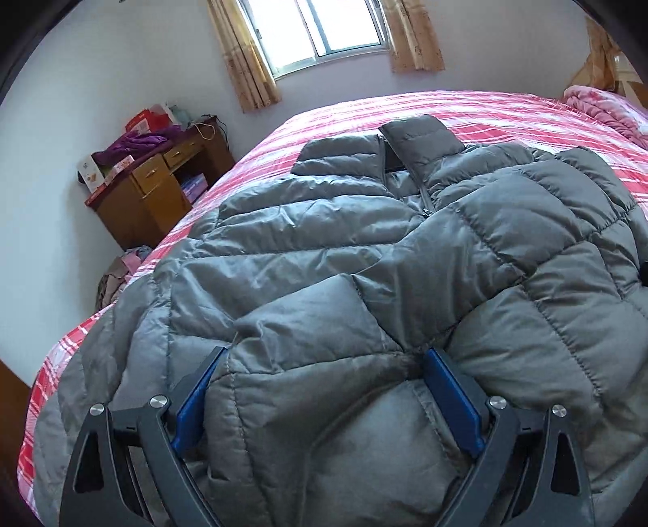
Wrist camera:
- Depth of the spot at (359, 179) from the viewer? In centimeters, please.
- Measured from the camera, the spot at (359, 179) is 21.4 centimeters away.
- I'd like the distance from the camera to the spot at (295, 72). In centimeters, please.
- The estimated depth of the spot at (295, 72) from the camera is 142.8 centimeters.
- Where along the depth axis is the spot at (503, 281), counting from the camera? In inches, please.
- The estimated depth of the spot at (503, 281) from the camera is 4.0 inches.
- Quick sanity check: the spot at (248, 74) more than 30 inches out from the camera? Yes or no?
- yes
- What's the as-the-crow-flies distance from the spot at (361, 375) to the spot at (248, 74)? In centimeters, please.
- The direct distance between the spot at (361, 375) and the spot at (248, 74) works out to 215.0 centimeters.
